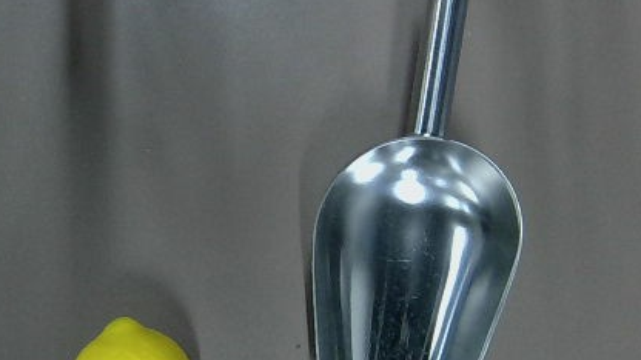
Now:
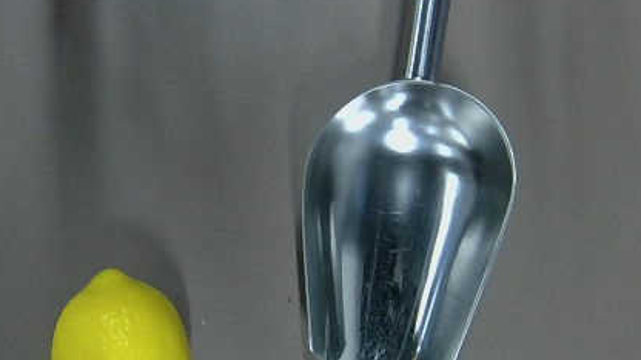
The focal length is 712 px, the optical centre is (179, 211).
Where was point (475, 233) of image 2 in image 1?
[482, 284]
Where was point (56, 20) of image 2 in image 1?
[70, 68]
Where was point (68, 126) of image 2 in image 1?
[82, 172]
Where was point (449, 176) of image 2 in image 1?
[457, 227]
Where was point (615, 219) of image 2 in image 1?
[620, 268]
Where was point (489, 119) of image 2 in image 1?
[496, 174]
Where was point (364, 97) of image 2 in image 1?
[374, 151]
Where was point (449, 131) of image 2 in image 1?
[457, 184]
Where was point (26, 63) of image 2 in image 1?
[41, 110]
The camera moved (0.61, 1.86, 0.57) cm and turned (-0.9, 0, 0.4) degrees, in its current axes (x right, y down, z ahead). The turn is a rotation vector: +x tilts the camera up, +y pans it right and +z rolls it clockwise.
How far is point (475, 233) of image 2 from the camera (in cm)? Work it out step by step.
Same point in image 1: (482, 284)
Lens distortion: small
With the camera's turn undone = (482, 284) rotated by (0.9, 0, -0.4) degrees = (482, 271)
Disparity in y = 271 - 233 = 38 px
Pixels from centre = 271 - 211 = 60 px
Depth = (focal length * move down - pixels from centre * move ahead) / disparity = (712 * 1.86 - 60 * 0.57) / 38 = (1324.32 - 34.2) / 38 = 1290.12 / 38 = 34.0 cm
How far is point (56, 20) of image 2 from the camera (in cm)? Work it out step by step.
Same point in image 1: (70, 68)
Lens distortion: small
With the camera's turn undone = (70, 68) rotated by (0.9, 0, -0.4) degrees = (69, 57)
Disparity in y = 57 - 20 = 37 px
Pixels from centre = 57 - 211 = -154 px
Depth = (focal length * move down - pixels from centre * move ahead) / disparity = (712 * 1.86 - (-154) * 0.57) / 37 = (1324.32 - (-87.78)) / 37 = 1412.1 / 37 = 38.2 cm
